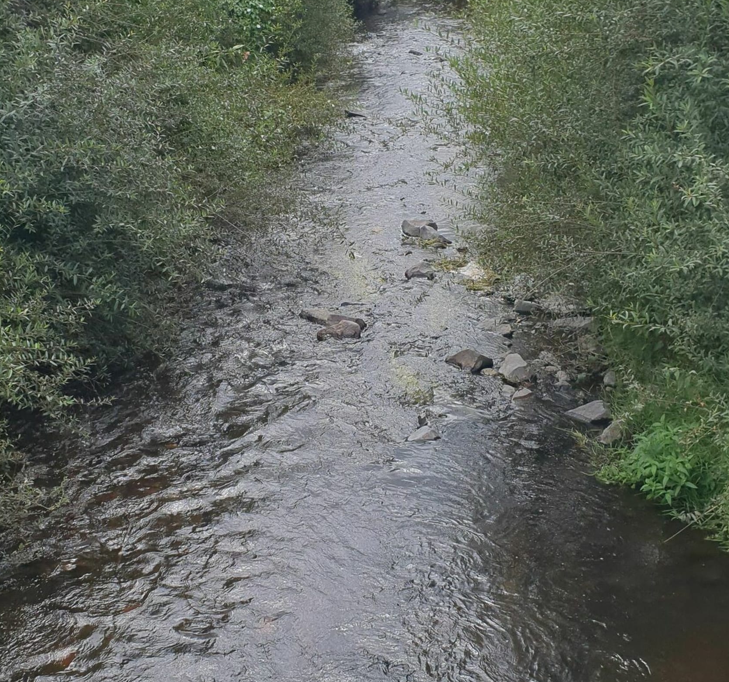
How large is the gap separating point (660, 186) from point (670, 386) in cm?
170

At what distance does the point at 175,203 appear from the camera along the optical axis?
8685mm

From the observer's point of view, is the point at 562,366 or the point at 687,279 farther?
the point at 562,366

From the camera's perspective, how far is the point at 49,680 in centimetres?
518

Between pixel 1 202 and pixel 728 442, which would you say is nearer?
pixel 728 442

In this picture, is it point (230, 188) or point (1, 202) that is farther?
point (230, 188)

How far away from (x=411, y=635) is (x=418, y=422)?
281 centimetres

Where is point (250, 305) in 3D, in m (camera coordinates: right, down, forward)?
(-1.50, -0.46, 10.48)

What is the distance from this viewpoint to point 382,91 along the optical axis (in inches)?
755

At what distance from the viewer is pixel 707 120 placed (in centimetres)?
623

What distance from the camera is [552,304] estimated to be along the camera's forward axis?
935cm

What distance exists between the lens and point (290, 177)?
13512 mm

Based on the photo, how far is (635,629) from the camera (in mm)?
5508

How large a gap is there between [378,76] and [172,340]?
43.9 feet

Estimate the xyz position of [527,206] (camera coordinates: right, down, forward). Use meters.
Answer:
(1.58, -1.31, 7.71)

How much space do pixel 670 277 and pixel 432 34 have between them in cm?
1982

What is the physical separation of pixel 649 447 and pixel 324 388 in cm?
343

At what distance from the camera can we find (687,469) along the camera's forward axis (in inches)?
258

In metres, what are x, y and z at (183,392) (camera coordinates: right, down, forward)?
(-1.94, 0.55, 8.54)

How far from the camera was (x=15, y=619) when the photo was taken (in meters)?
5.66

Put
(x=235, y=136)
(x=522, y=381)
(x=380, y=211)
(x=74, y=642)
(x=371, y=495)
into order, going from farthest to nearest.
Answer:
(x=380, y=211), (x=235, y=136), (x=522, y=381), (x=371, y=495), (x=74, y=642)

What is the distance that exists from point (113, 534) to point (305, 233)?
704cm

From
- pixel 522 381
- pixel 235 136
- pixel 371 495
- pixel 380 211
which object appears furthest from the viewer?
pixel 380 211
